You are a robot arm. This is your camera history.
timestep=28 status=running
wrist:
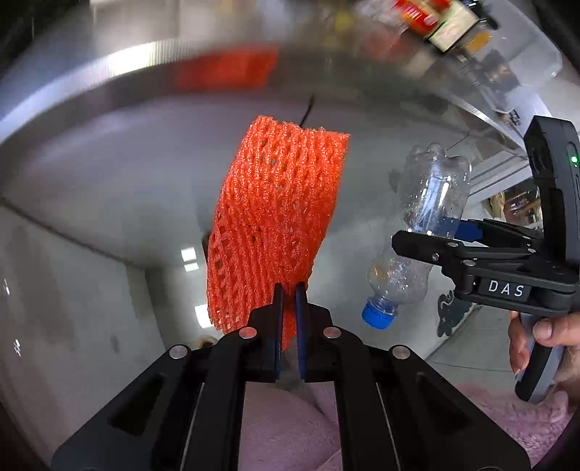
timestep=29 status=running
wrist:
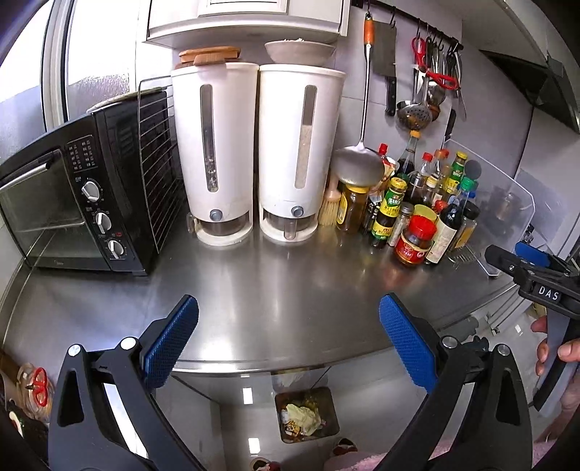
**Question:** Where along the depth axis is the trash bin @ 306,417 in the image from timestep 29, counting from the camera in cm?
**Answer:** 59.2

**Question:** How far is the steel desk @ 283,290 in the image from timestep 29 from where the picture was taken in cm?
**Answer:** 42.8

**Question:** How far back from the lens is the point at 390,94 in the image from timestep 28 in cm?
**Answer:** 15.5

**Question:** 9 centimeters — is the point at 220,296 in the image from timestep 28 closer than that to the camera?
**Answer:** No.

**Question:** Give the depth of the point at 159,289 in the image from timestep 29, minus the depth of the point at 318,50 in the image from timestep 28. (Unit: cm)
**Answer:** 29.3

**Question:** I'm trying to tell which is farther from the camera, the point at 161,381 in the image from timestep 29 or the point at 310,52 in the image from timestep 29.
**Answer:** point at 310,52 in the image from timestep 29

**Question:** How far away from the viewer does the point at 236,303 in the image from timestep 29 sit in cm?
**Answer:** 39.5

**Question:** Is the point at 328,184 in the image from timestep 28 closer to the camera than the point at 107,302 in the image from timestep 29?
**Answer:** Yes.

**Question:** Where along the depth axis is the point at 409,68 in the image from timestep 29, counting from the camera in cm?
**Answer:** 42.6

